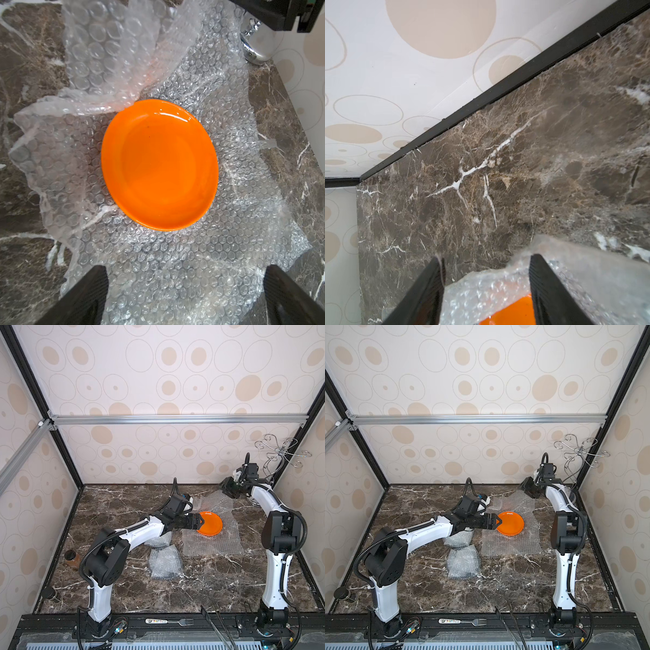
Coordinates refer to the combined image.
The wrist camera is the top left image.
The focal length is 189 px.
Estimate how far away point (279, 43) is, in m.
0.510
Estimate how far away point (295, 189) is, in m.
0.385
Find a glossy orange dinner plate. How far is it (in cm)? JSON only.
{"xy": [159, 163], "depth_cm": 24.0}
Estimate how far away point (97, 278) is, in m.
0.085
